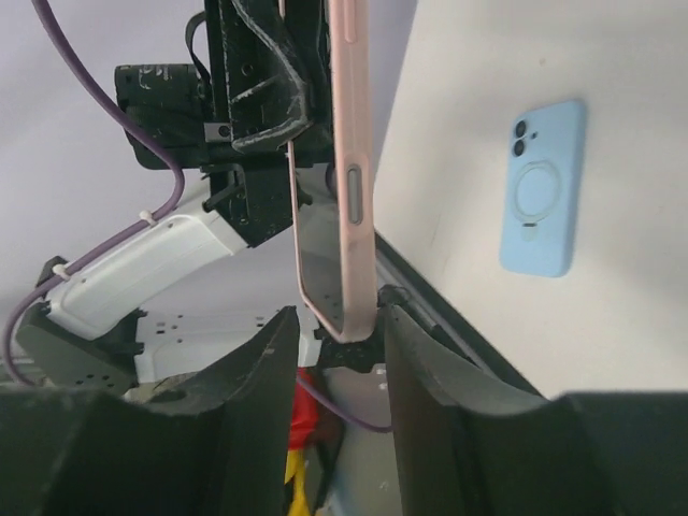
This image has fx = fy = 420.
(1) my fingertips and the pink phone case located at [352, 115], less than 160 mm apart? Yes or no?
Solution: yes
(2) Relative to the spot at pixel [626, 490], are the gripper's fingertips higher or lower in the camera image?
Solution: higher
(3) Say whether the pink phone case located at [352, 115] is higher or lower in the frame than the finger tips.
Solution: higher
